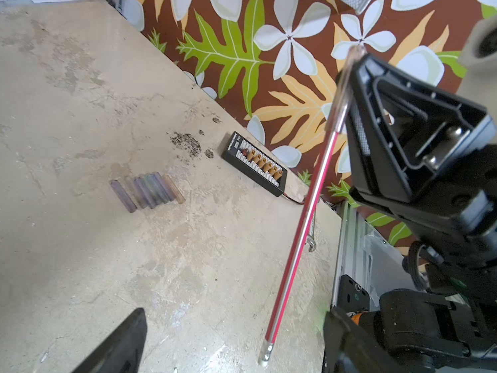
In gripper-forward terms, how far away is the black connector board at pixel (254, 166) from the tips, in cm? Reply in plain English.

The forward offset of the black connector board at pixel (254, 166) from the gripper's fingertips along the approach axis is 35.5 cm.

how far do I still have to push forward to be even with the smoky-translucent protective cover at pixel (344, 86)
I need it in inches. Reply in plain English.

Measured along the approach axis, the fingertips are short of the smoky-translucent protective cover at pixel (344, 86) by 3.3 in.

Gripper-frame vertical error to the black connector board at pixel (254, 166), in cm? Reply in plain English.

The up/down offset of the black connector board at pixel (254, 166) from the tool axis, in the end effector's frame, is 6.4 cm down.

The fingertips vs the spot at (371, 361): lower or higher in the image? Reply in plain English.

The fingertips are higher in the image.

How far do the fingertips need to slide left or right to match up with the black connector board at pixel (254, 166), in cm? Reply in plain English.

Taken left-right from the claw, the black connector board at pixel (254, 166) is located 3.2 cm to the right.

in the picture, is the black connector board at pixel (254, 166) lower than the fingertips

No.

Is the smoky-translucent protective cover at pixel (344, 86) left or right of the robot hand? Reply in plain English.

Aligning the TCP with the smoky-translucent protective cover at pixel (344, 86) requires a shift to the right.

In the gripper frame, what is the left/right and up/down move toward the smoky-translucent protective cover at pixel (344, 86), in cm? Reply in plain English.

The in-plane displacement from the gripper axis to the smoky-translucent protective cover at pixel (344, 86) amounts to 6.4 cm to the right and 8.2 cm up.

